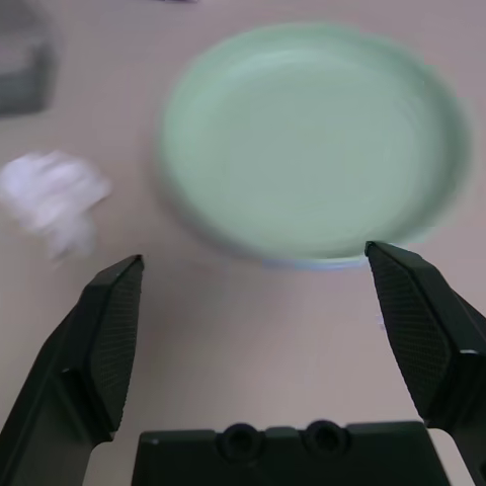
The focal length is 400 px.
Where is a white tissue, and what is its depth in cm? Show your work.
Pixel: (49, 191)
Edges: (27, 229), (92, 166)
Span in pixels = sqrt((92 - 27)**2 + (229 - 166)**2) = 91 px
True span ~ 6.5 cm
Depth = focal length * true span / span in pixels = 400 * 6.5 / 91 = 28.6 cm
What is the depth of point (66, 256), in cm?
26.9
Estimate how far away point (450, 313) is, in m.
0.086
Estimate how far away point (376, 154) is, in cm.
26.2
